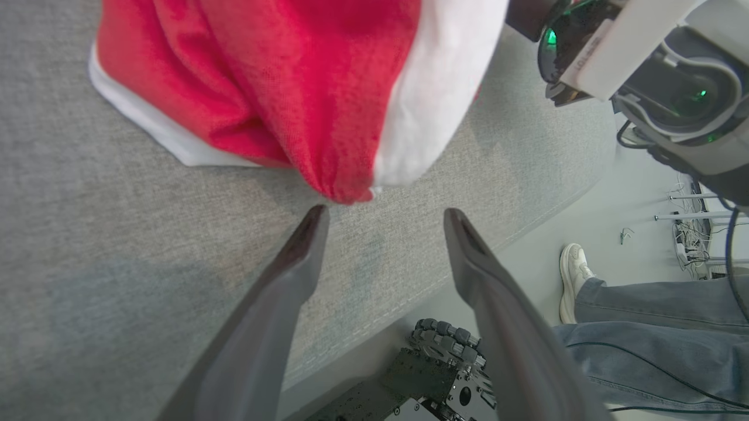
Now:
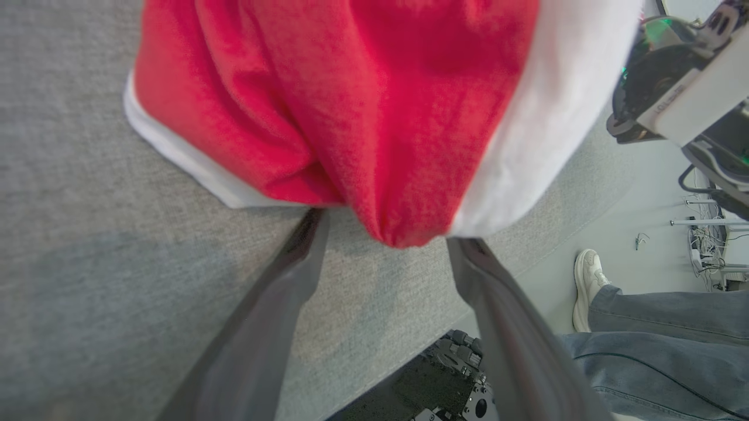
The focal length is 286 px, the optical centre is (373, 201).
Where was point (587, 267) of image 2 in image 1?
[572, 261]
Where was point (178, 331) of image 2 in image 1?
[137, 275]
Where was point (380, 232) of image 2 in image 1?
[318, 182]
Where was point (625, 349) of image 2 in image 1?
[609, 338]
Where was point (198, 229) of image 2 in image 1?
[155, 183]
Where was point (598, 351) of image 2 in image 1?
[583, 341]
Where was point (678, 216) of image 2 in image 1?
[662, 211]
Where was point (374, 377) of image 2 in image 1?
[336, 339]
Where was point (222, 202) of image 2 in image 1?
[178, 159]
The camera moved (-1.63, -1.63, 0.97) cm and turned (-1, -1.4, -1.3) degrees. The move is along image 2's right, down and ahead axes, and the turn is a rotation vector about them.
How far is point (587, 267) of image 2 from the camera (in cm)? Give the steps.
In image 1: (572, 261)
Lens distortion: small
With the camera's turn undone = (572, 261) rotated by (1, 1.4, 1.3) degrees = (580, 261)
Shift in x = 580 − 587 = -7 px, too small to triangulate
Estimated depth ≈ 88.1 cm
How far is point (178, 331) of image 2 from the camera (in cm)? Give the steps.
In image 1: (137, 275)
Lens distortion: too large to triangulate
Estimated depth ≈ 7.6 cm
